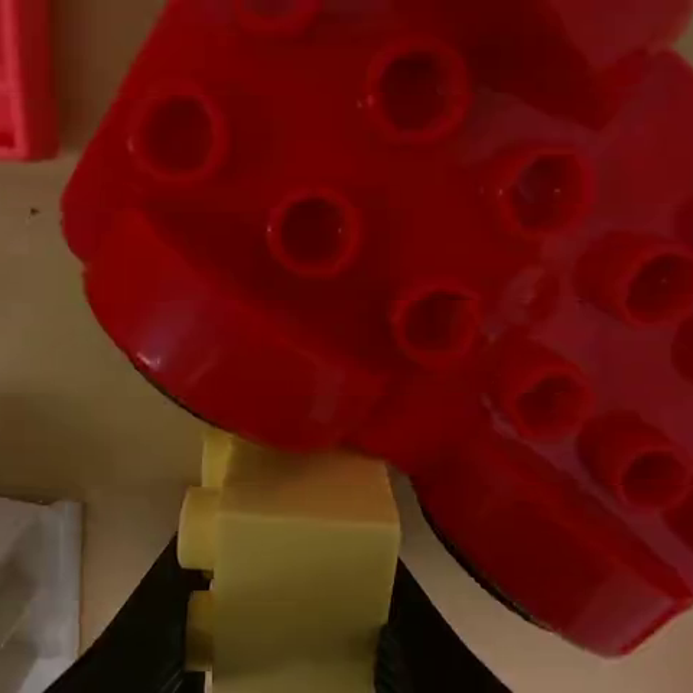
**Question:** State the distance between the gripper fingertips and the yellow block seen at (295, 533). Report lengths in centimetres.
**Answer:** 3.9

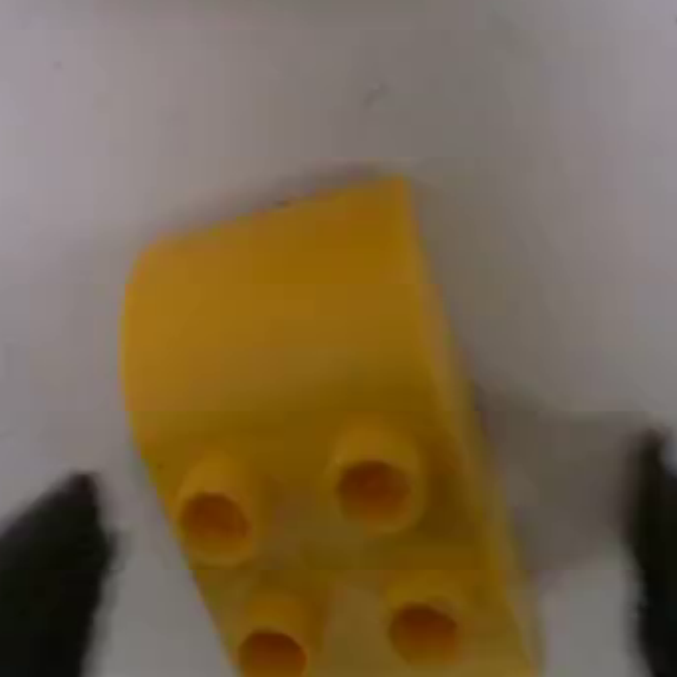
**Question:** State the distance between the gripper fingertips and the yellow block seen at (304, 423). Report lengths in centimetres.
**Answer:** 2.8

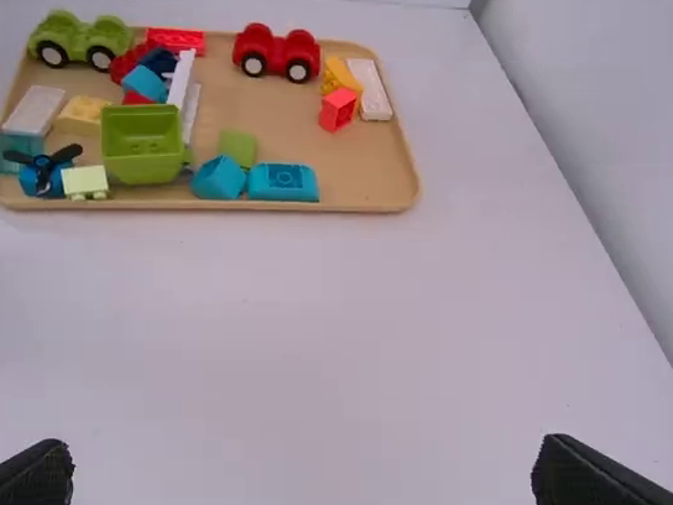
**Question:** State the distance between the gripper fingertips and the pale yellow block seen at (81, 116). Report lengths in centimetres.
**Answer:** 43.6

